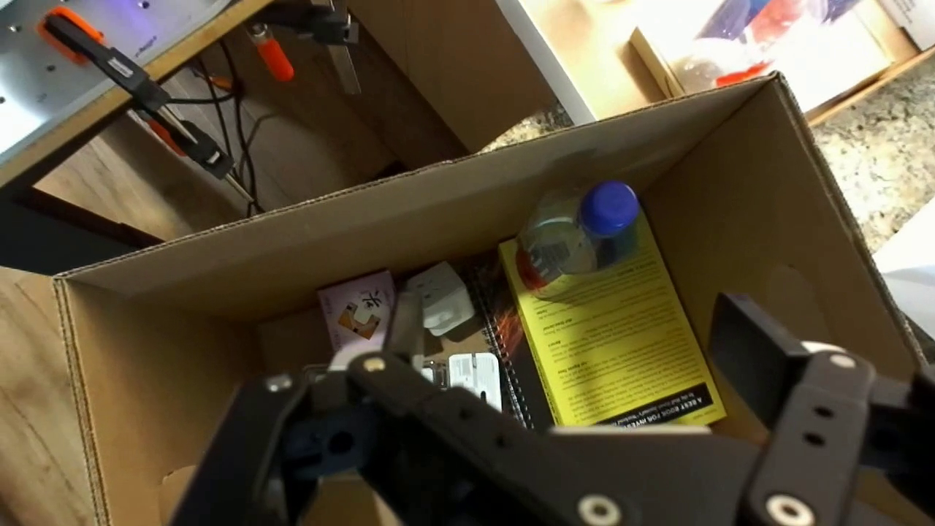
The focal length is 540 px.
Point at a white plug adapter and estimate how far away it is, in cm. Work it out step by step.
Location: (436, 283)
Opposite edges: (426, 271), (455, 326)
Apparent size = √((455 − 426)² + (326 − 271)²) = 62 px
Real size ≈ 5.7 cm
Distance = focal length × real size ÷ apparent size = 540 × 5.7 ÷ 62 = 49.6 cm
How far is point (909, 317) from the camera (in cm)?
50.6
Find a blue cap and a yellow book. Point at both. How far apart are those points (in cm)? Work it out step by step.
Blue cap: pixel (608, 210), depth ≈ 30.7 cm
Yellow book: pixel (624, 375), depth ≈ 47.0 cm
Difference across the image ≈ 14.0 cm
Depth difference = 47.0 − 30.7 = 16.3 cm
Total distance = √(difference across the image² + depth difference²) = √(14.0² + 16.3²) = 21.5 cm
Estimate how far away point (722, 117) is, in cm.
34.1
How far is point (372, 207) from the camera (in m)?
0.294
